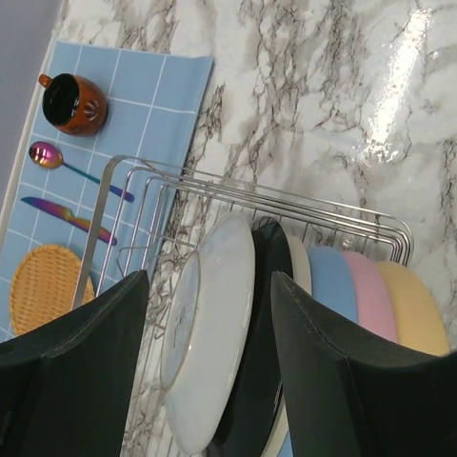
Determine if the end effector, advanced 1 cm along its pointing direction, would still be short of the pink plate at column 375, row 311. yes
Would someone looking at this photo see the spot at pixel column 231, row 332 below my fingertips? yes
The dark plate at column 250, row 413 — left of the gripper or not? no
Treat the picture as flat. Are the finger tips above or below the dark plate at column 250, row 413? above
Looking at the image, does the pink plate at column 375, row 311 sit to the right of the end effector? yes
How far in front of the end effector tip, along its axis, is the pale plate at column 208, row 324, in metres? around 0.042 m
